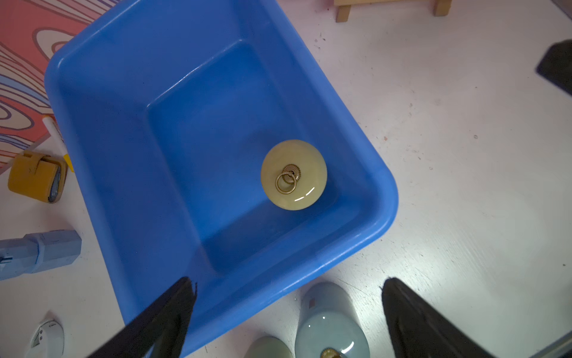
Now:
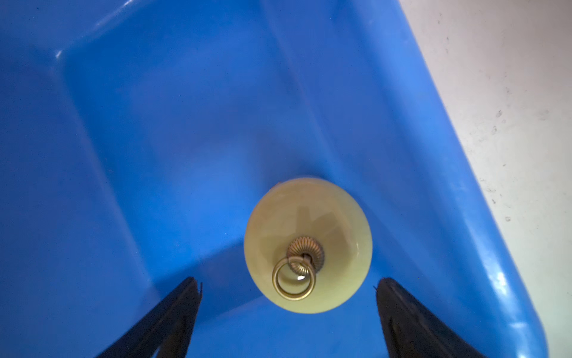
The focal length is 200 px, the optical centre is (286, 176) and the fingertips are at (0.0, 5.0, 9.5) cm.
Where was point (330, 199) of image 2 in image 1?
[302, 146]
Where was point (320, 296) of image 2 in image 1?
[301, 193]
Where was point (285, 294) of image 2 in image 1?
[281, 190]
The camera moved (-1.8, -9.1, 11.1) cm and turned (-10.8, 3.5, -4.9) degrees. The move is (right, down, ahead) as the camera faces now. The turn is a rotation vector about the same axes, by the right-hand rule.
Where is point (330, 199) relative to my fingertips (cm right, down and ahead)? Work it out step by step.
In image 1: (302, 146)
Lens distortion: small
With the camera's turn undone = (302, 146) rotated by (10.8, -3.5, 4.9) degrees = (294, 107)
Shift in y = 107 − 199 = -92 px
Pixels from centre = 107 − 176 = -69 px
Depth = (focal length × move down − pixels from centre × move ahead) ÷ shift = (200 × (-9.1) − (-69) × 11.1) ÷ (-92) = (-1820 − (-765.9)) ÷ (-92) = -1054.1 ÷ (-92) = 11.5 cm
Right of the camera = (x − centre x) × depth ÷ focal length = (330 − 286) × 11.5 ÷ 200 = 2.5 cm
Down from the camera = (y − centre y) × depth ÷ focal length = (199 − 176) × 11.5 ÷ 200 = 1.3 cm
From the fingertips = (right, down, depth) − fingertips = (2.5, 1.3, 11.5) − (0.0, 5.0, 9.5) = (2.5, -3.7, 2.0) cm
If I closed now, would that point be between the fingertips? no
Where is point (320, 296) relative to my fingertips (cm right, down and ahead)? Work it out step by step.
In image 1: (301, 193)
Lens distortion: small
With the camera's turn undone = (301, 193) rotated by (10.8, -3.5, 4.9) degrees = (289, 156)
Shift in y = 156 − 296 = -140 px
Pixels from centre = 156 − 176 = -20 px
Depth = (focal length × move down − pixels from centre × move ahead) ÷ shift = (200 × (-9.1) − (-20) × 11.1) ÷ (-140) = (-1820 − (-222)) ÷ (-140) = -1598 ÷ (-140) = 11.4 cm
Right of the camera ≈ 1.9 cm
Down from the camera ≈ 6.4 cm
From the fingertips = (right, down, depth) − fingertips = (1.9, 6.4, 11.4) − (0.0, 5.0, 9.5) = (1.9, 1.4, 1.9) cm
If I closed now, would that point be between the fingertips? no
